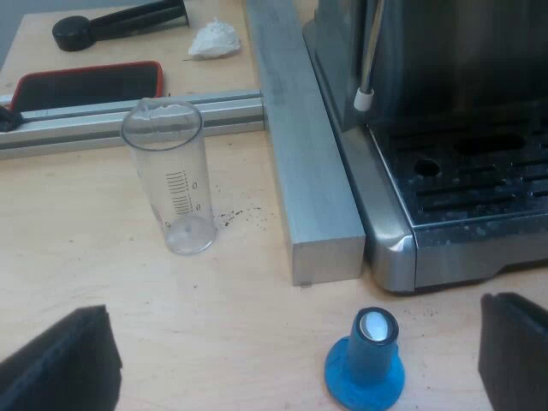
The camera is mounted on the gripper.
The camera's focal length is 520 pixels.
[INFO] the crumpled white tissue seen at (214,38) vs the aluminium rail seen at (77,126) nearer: the aluminium rail
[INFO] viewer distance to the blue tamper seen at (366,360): 29.4 centimetres
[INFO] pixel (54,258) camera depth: 40.9 centimetres
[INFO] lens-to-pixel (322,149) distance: 41.0 centimetres
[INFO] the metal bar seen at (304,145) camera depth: 41.4 centimetres
